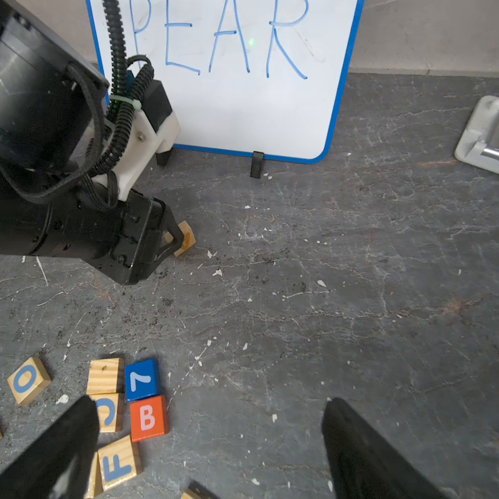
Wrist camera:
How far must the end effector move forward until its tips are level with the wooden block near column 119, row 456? About 7.7 cm along the axis.
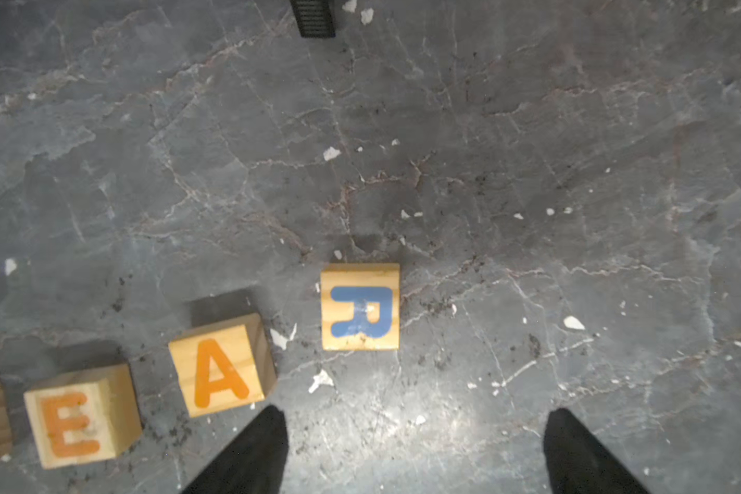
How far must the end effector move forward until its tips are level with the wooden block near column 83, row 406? About 2.7 cm along the axis.
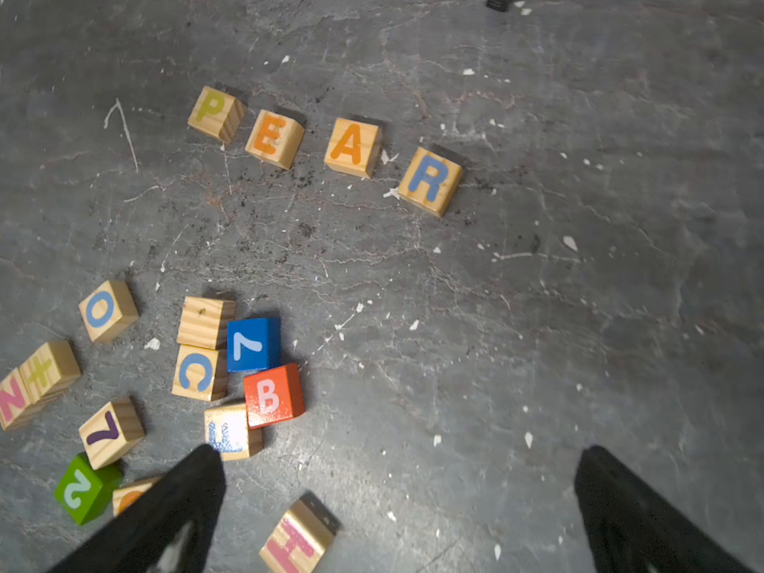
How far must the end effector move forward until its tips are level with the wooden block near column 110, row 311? About 14.7 cm along the axis.
